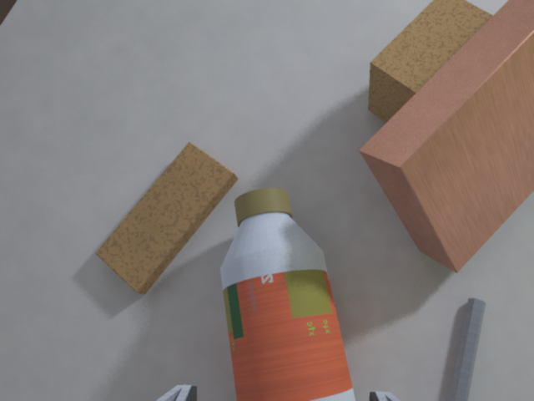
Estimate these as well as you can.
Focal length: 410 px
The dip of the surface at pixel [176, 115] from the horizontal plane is 0 deg.
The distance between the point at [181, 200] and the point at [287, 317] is 4.3 inches.
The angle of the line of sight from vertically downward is 22 deg.
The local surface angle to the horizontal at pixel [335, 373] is 53 deg.
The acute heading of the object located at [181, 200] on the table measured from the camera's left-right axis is 51 deg.
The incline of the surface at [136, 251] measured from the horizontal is 0 deg.
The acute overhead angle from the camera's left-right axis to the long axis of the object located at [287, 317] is 80 deg.
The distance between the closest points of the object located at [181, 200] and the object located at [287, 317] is 1.0 inches.
